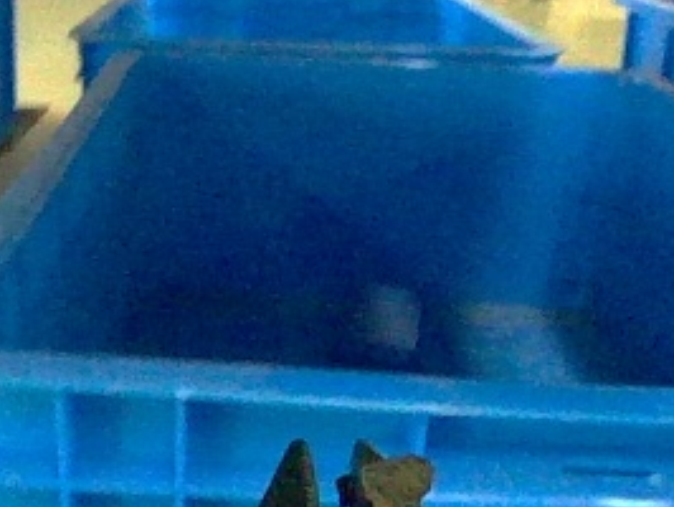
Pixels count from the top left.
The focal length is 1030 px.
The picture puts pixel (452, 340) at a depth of 62.2cm.
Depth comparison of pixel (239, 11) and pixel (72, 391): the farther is pixel (239, 11).
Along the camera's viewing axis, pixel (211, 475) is 22.5cm out.
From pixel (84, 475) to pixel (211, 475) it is 2.8cm.
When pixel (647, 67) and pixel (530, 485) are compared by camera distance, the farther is pixel (647, 67).
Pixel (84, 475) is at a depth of 22.1cm.
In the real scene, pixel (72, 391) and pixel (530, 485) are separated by 9.9cm, point to point.
